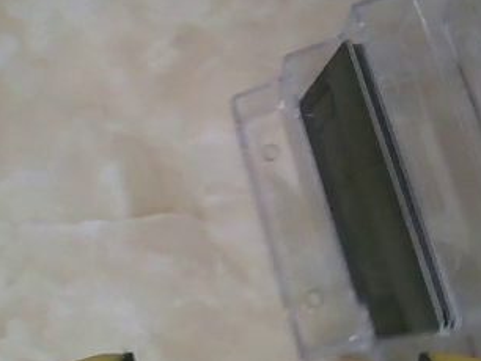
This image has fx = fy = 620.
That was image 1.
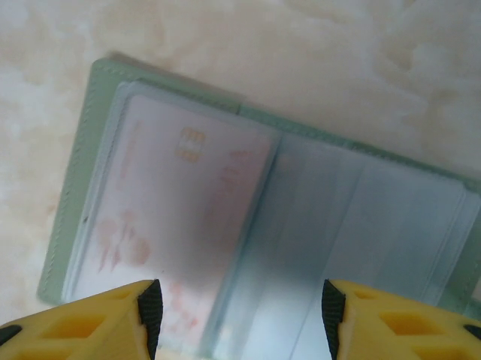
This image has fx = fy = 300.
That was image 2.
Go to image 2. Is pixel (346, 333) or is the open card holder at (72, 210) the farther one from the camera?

The open card holder at (72, 210) is more distant.

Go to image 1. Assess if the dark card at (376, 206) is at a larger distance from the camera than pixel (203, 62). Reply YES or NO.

NO

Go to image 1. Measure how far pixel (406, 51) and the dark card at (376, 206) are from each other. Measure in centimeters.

Straight line: 10.1 cm.

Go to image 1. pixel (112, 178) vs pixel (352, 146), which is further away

Looks like pixel (112, 178).

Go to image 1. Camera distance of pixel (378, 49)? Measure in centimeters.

25.6 cm.

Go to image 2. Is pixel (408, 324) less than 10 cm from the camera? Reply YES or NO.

YES

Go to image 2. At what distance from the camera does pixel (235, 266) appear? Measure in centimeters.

Roughly 11.1 cm.

